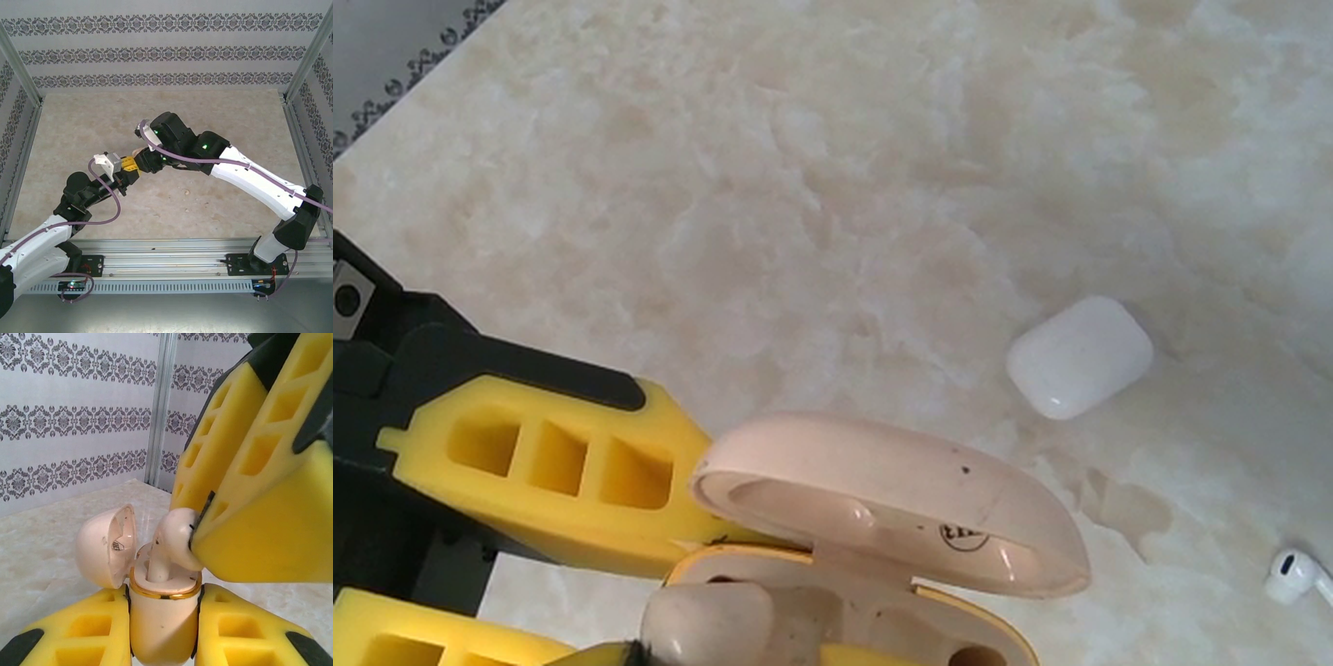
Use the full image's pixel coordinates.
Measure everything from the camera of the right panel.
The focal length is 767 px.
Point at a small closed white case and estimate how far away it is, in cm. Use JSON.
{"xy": [1081, 355], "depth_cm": 34.3}
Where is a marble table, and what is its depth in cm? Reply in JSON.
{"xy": [883, 113], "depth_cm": 43.2}
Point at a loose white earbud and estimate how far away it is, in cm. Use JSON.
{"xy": [1306, 580], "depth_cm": 30.1}
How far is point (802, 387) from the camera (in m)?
0.394
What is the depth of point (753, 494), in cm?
10.1
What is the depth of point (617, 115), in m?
0.483
